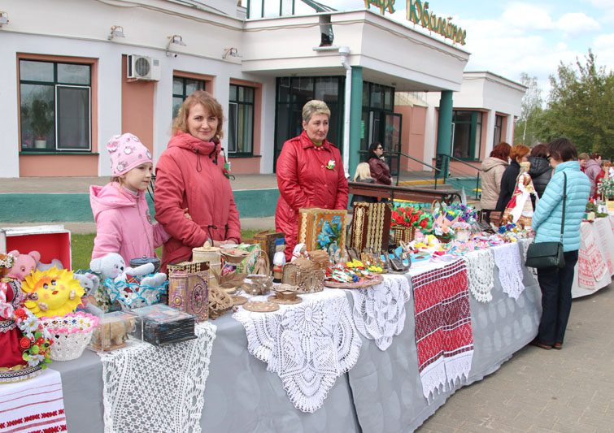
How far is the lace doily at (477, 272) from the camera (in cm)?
402.7
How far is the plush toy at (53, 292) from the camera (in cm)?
181.1
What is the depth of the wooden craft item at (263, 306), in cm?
243.0
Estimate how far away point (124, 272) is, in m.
2.23
